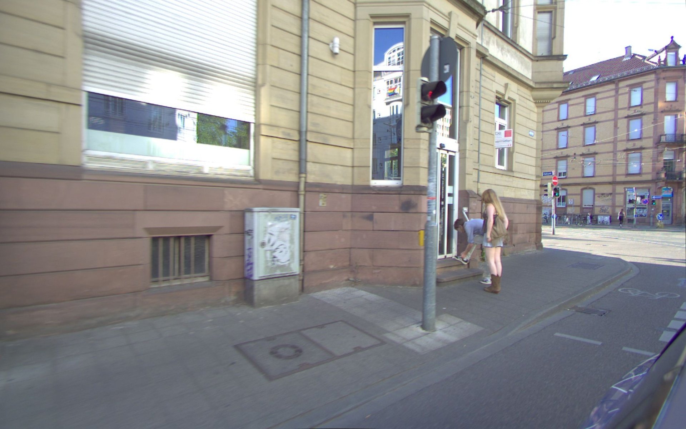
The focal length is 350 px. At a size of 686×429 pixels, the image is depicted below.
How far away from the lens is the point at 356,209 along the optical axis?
6458 millimetres

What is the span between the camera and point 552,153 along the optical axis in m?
47.8

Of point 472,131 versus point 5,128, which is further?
point 472,131

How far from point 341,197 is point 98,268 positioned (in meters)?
3.69

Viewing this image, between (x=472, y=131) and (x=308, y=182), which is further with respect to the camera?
(x=472, y=131)

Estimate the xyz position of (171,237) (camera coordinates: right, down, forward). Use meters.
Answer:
(-2.22, 0.35, 4.72)

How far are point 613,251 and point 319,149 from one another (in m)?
12.3

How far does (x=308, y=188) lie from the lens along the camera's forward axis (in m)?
5.81

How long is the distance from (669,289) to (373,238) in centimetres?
577

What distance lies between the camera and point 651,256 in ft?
36.4

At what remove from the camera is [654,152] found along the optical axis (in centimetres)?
3878

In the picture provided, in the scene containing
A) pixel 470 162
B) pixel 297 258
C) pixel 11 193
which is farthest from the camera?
pixel 470 162

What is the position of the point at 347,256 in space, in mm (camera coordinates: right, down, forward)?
(169, 802, 6438)

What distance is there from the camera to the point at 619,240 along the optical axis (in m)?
16.5

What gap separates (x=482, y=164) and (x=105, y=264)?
904 cm

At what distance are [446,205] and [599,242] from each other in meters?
12.0

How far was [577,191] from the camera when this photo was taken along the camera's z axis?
4530 centimetres

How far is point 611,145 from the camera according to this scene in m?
42.3

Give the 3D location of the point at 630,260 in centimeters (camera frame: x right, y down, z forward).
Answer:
(878, 144, 1067)

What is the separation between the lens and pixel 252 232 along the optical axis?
4.93 m

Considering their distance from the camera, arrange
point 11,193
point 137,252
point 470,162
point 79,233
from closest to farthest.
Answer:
1. point 11,193
2. point 79,233
3. point 137,252
4. point 470,162

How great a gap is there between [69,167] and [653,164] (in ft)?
169
